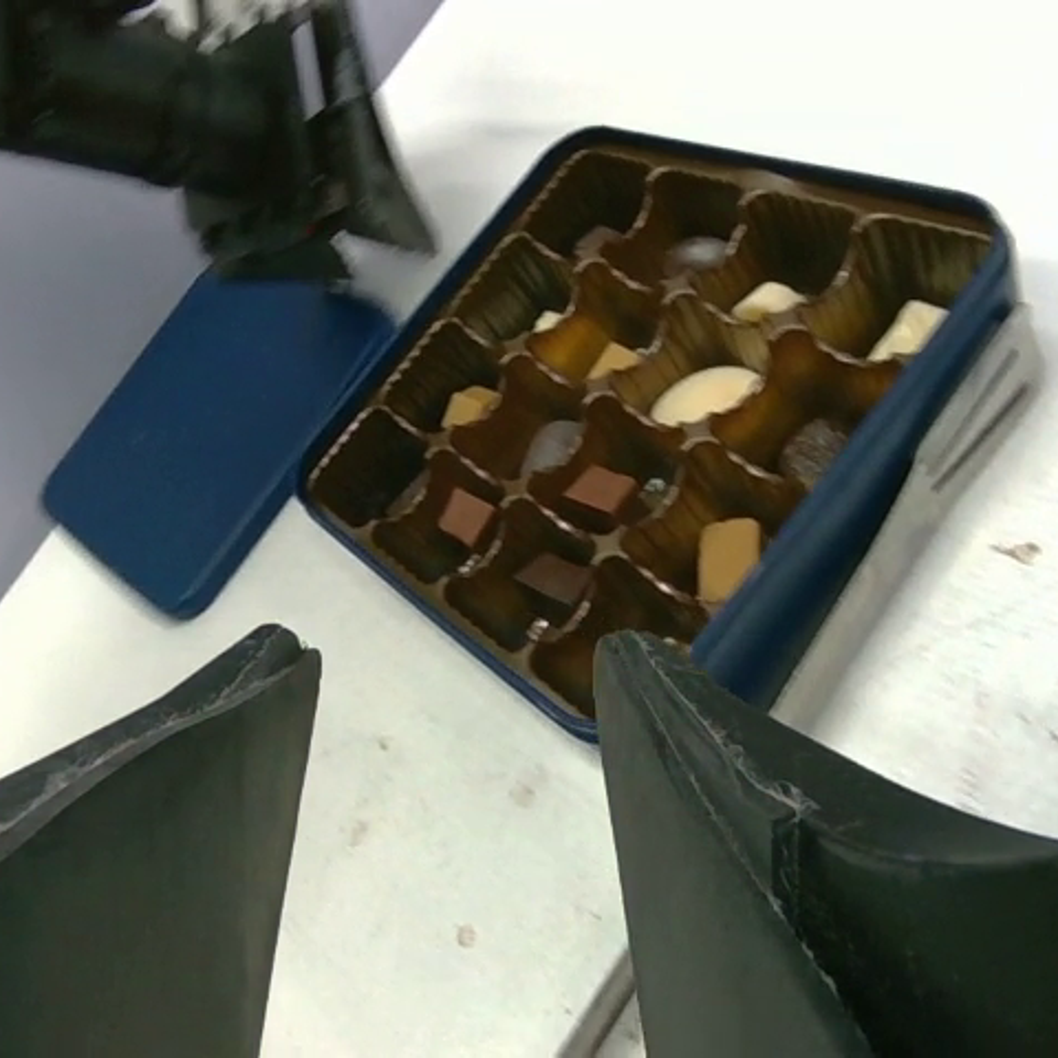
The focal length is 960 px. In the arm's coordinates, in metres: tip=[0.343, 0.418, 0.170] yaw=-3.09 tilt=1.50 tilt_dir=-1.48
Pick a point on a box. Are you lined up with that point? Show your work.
Box: at (847, 519)
Going straight down, the gripper lands at: (751, 878)
Gap right in the picture ≈ 0.052 m
Gap up in the picture ≈ 0.073 m
Picture right, in the arm's axes = (cos(yaw), sin(yaw)) = (cos(-3.09), sin(-3.09)) = (-0.999, -0.052)
Picture up, in the arm's axes = (-sin(yaw), cos(yaw)) = (0.052, -0.999)
Move = gap right · picture right + gap up · picture up = 0.052 · (-0.999, -0.052) + 0.073 · (0.052, -0.999) = (-0.048, -0.076) m
Target = tip + move = (0.343, 0.418) + (-0.048, -0.076) = (0.295, 0.342) m
Length of the move = √((-0.048)² + (-0.076)²) = 0.090 m
Lined up (within 0.02 m)? 0.090 ≥ 0.02, so no
